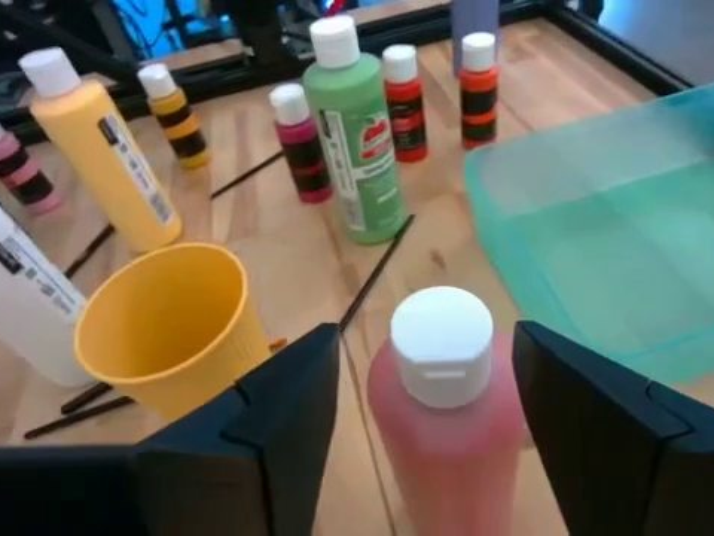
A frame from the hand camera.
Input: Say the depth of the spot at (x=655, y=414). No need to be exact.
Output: 6 cm
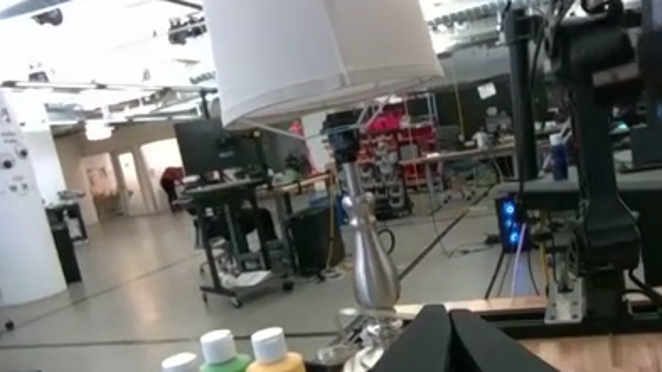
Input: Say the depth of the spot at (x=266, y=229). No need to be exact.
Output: 383 cm
